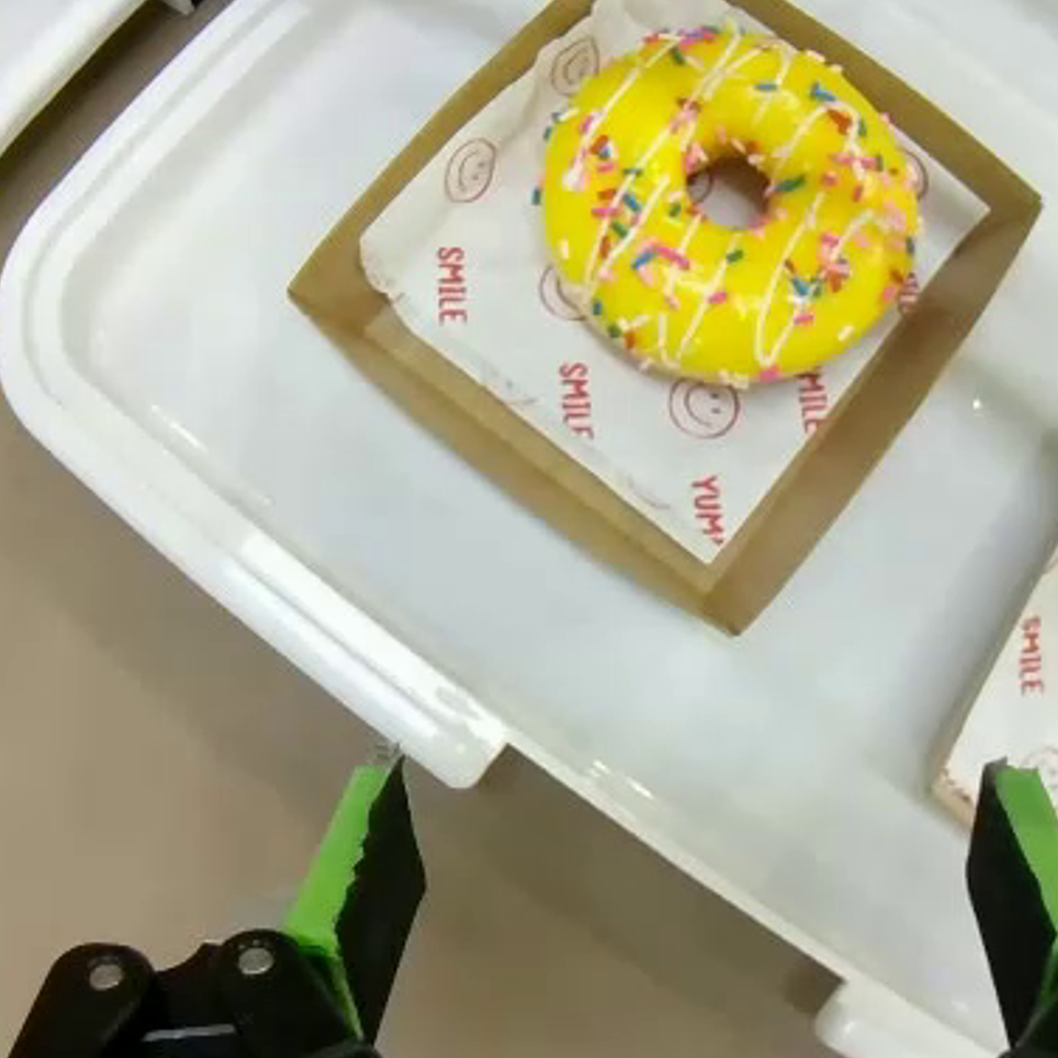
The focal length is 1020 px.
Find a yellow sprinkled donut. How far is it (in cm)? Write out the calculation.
Location: (707, 302)
Edge pixels: (595, 77), (857, 340)
Span in the image = √((857 - 595)² + (340 - 77)²) = 371 px
Physical span ≈ 9.0 cm
Depth = focal length · physical span / span in the image = 1020 · 9.0 / 371 = 24.7 cm
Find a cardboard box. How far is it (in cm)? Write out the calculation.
Location: (727, 586)
Edge pixels: (454, 98), (895, 429)
Span in the image = √((895 - 454)² + (429 - 98)²) = 551 px
Physical span ≈ 13.4 cm
Depth = focal length · physical span / span in the image = 1020 · 13.4 / 551 = 24.8 cm
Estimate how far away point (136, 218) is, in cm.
23.2
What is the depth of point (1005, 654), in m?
0.241
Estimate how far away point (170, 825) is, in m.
0.231
